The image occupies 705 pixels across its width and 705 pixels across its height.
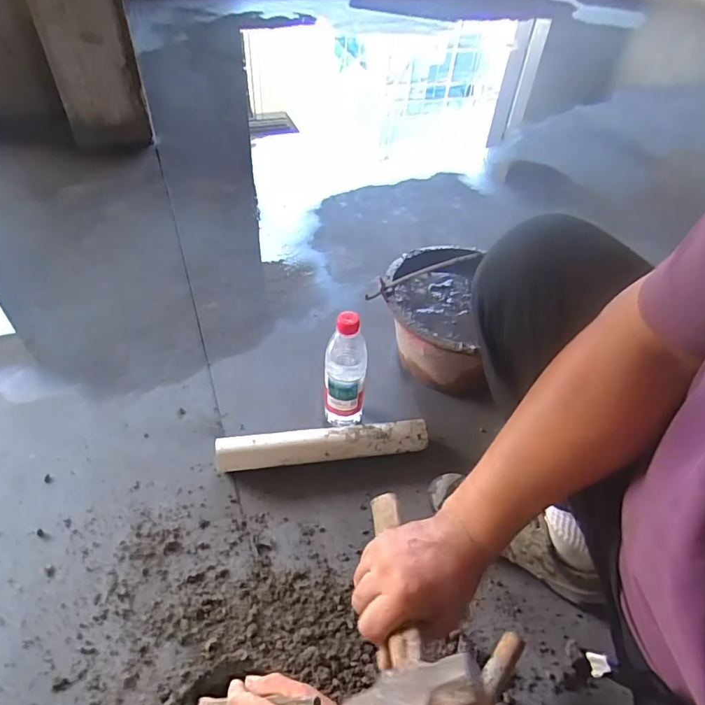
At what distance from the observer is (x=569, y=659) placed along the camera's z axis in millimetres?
591

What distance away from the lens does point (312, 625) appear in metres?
0.599

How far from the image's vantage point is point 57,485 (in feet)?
2.354

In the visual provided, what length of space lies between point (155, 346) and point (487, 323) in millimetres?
694

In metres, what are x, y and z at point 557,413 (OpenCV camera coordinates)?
(0.158, 0.047, 0.376)

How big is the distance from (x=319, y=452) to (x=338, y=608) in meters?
0.219

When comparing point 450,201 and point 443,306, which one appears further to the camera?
point 450,201

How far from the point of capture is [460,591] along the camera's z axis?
40.2cm

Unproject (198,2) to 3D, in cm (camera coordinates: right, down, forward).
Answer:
(-67.5, -153.5, 219.4)

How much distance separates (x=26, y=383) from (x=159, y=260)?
387mm

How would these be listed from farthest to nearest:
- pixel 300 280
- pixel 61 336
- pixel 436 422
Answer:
pixel 300 280 > pixel 61 336 > pixel 436 422

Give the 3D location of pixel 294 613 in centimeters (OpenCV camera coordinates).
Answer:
(-7.5, 33.4, 61.1)

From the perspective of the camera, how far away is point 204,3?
7.276 ft

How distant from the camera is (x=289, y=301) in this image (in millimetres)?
1033

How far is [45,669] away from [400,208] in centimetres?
118.5

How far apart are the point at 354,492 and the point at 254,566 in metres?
0.180

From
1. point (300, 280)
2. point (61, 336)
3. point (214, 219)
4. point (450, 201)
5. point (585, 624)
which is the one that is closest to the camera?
point (585, 624)

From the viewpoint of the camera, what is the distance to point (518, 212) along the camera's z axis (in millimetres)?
1385

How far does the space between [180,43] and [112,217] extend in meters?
1.193

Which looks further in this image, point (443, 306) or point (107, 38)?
point (107, 38)

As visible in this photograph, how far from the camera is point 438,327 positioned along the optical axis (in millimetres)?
807

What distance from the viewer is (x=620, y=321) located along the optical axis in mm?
358
